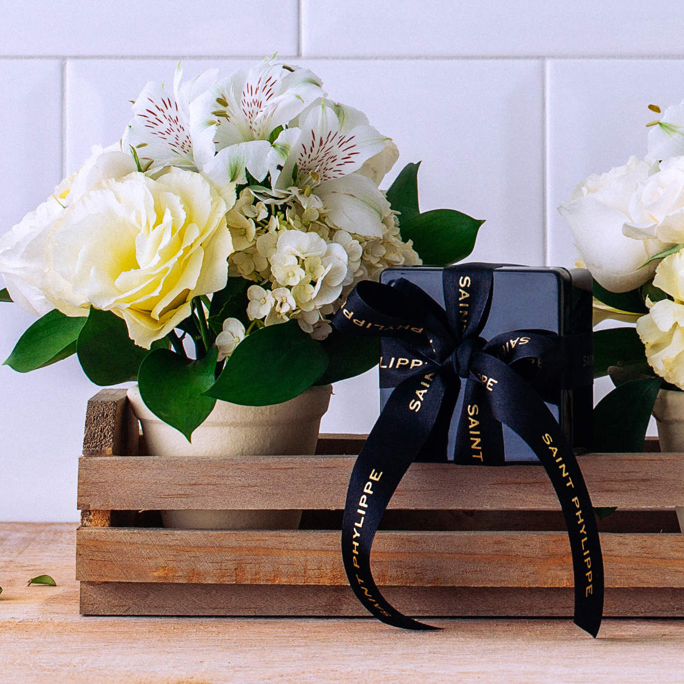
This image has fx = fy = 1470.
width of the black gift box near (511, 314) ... 9.9 centimetres
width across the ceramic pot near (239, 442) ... 8.6 centimetres
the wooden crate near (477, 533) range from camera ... 71.4 centimetres
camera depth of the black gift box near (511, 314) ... 68.8 centimetres
